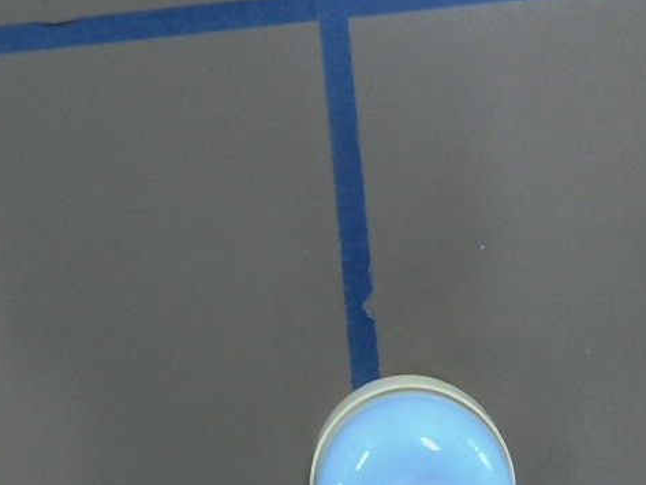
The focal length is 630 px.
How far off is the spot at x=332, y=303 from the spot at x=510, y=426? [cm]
7.1 centimeters
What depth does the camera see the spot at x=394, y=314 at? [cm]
21.0 centimeters
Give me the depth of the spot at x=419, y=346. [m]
0.209 meters
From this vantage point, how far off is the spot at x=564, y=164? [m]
0.206 meters
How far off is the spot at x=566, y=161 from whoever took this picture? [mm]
206 millimeters
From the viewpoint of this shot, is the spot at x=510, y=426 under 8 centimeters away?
no
